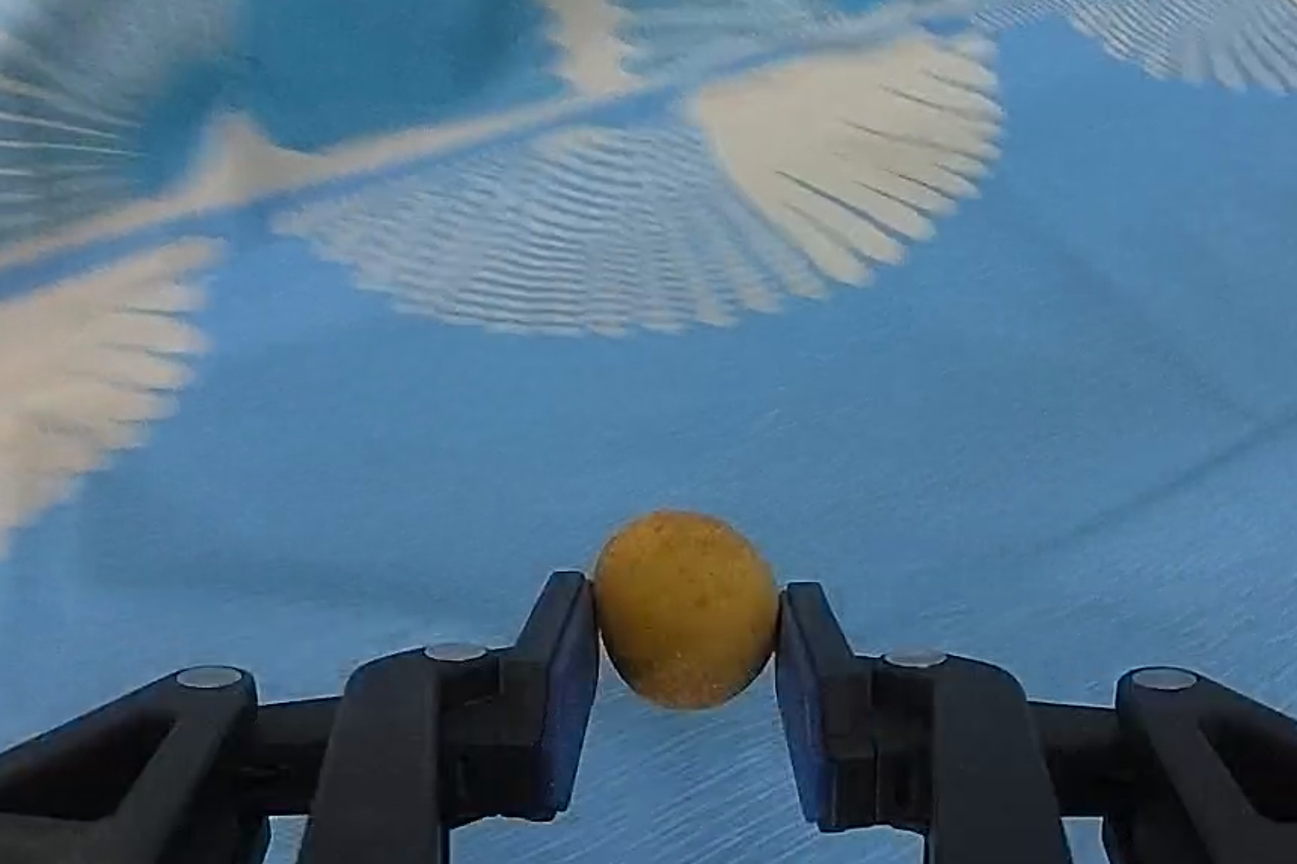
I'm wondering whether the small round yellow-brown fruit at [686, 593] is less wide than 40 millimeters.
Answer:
yes
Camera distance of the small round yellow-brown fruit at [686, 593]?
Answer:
Depth: 5.0 inches.
